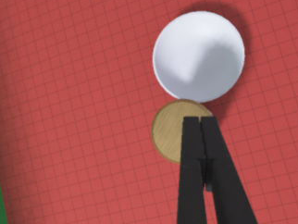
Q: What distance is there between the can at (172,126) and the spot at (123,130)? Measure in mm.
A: 154 mm
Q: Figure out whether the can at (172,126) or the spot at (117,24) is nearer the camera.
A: The can at (172,126)
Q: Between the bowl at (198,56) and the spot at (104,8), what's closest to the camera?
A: The bowl at (198,56)
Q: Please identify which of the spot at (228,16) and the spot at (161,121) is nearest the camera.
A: The spot at (161,121)
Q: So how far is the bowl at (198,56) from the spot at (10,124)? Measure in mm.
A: 369 mm
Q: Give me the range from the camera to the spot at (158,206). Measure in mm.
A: 359 mm
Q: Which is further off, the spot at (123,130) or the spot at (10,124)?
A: The spot at (10,124)
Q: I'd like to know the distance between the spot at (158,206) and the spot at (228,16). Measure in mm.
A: 323 mm
